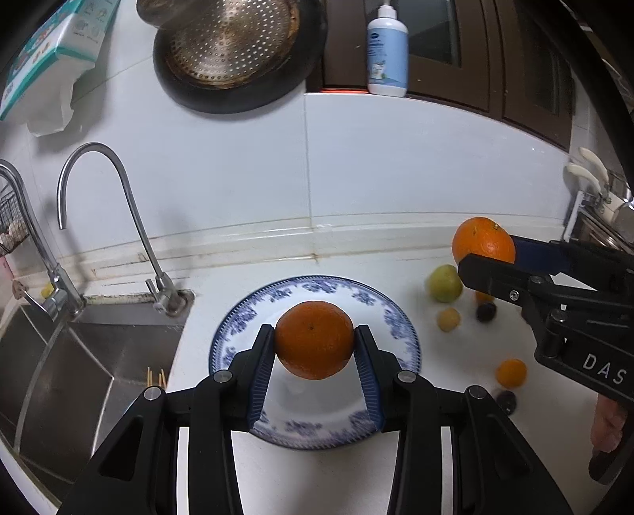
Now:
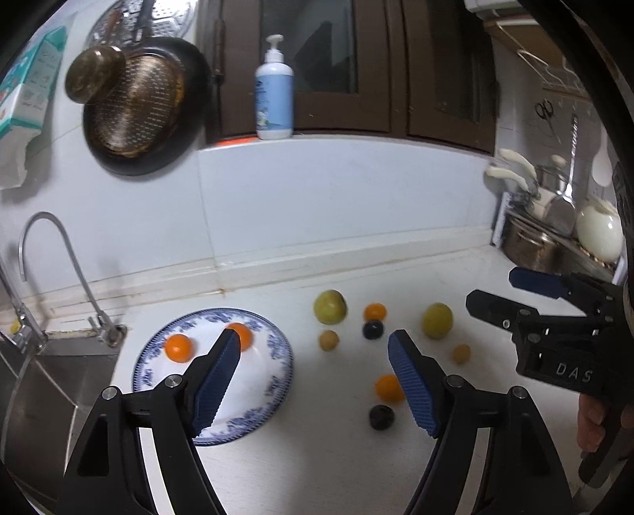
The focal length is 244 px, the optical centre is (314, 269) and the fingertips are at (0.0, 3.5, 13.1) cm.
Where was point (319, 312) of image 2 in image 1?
[437, 288]
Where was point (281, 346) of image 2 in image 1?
[401, 324]
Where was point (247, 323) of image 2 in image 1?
[356, 294]
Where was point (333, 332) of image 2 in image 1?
[456, 310]
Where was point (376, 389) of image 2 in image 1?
[497, 374]
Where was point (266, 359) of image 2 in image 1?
[386, 338]
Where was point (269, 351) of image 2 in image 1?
[388, 328]
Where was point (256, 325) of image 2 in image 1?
[368, 298]
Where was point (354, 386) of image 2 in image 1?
[477, 371]
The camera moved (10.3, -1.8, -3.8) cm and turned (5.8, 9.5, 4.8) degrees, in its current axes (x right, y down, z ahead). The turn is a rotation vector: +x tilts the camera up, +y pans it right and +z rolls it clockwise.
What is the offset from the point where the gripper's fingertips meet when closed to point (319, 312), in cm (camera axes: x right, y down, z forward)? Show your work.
Match in image 1: (437, 288)
Lens distortion: too large to triangulate
Estimated depth ≈ 33.2 cm
Right of the camera = (x - centre x) × depth / focal length = (319 - 314) × 33.2 / 244 = 0.7 cm
Down from the camera = (y - centre y) × depth / focal length = (312 - 269) × 33.2 / 244 = 5.9 cm
From the fingertips = (right, down, depth) - fingertips = (0.7, 5.9, 33.2) - (0.0, 3.5, 13.1) = (0.7, 2.4, 20.1) cm
Would closing now pinch that exact spot? no
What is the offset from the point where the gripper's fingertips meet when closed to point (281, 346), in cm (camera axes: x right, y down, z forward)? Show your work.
Match in image 1: (401, 324)
Lens distortion: too large to triangulate
Estimated depth ≈ 29.9 cm
Right of the camera ≈ -4.3 cm
Down from the camera ≈ 9.9 cm
From the fingertips = (right, down, depth) - fingertips = (-4.3, 9.9, 29.9) - (0.0, 3.5, 13.1) = (-4.3, 6.4, 16.8) cm
Would closing now pinch that exact spot? no
